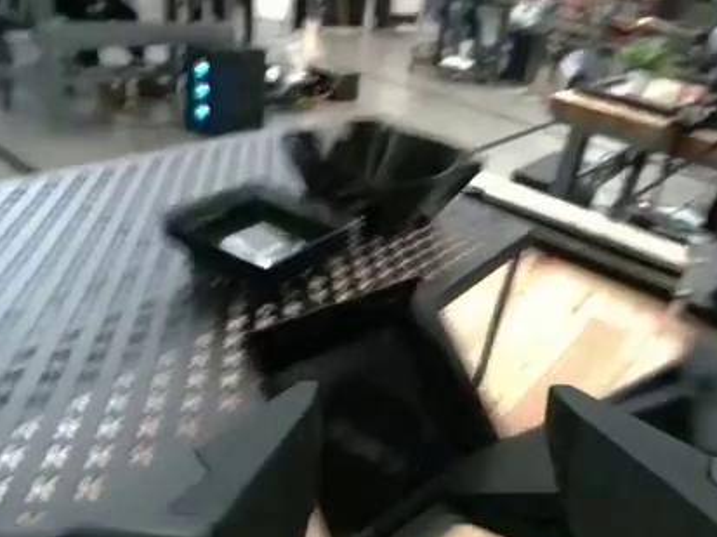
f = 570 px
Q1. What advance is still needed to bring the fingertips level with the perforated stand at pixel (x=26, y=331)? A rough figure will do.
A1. 9 cm along the approach axis.

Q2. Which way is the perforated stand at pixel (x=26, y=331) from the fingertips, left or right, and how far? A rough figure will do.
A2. Roughly 14 cm left for the perforated stand at pixel (x=26, y=331).

